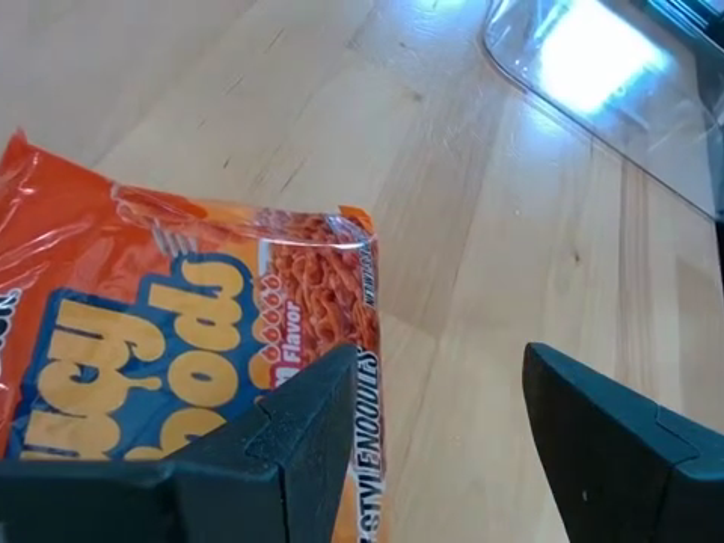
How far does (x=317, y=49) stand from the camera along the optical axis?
24.9 cm

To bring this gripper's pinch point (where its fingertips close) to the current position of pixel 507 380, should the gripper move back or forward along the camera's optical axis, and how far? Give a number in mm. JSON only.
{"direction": "forward", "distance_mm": 97}

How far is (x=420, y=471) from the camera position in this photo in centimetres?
17.3

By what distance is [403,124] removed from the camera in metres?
0.25

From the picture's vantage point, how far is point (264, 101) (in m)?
0.22

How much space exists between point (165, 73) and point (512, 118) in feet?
0.63

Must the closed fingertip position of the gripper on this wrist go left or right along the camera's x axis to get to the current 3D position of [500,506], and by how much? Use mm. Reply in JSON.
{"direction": "right", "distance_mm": 35}

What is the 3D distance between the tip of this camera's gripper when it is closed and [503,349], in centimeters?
11.4

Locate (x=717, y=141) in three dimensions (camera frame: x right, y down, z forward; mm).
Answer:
(314, -116, 409)

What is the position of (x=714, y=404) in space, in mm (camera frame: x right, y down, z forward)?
(193, 73, 253)

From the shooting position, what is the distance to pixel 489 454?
18.6 cm

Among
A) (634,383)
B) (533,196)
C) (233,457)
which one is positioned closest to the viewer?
(233,457)

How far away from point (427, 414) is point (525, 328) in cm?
7.0

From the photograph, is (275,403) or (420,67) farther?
(420,67)

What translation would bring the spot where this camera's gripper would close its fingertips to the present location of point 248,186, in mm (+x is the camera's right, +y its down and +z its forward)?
(-62, -54, 89)

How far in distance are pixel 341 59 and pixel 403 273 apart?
0.401 ft

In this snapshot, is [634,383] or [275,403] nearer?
[275,403]

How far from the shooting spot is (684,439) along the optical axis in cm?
6.1

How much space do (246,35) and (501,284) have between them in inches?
6.61

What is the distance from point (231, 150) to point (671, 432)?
0.18 meters

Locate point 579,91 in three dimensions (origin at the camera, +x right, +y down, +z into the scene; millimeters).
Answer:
(158, -131, 344)

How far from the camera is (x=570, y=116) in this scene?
322 mm

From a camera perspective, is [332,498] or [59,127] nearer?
[332,498]

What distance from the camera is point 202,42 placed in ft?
0.72

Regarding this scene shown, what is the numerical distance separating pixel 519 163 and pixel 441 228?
3.26 inches

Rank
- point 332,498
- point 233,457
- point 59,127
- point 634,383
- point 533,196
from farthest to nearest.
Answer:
point 533,196
point 634,383
point 59,127
point 332,498
point 233,457

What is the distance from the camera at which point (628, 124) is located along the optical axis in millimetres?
352
